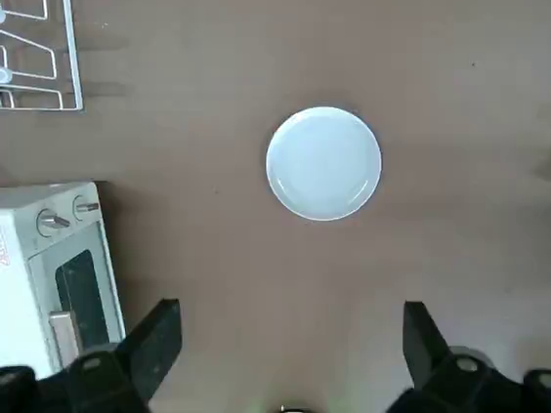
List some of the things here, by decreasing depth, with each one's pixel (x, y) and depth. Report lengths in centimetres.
- white plate: [322, 163]; 61.8 cm
- white toaster oven: [59, 297]; 50.0 cm

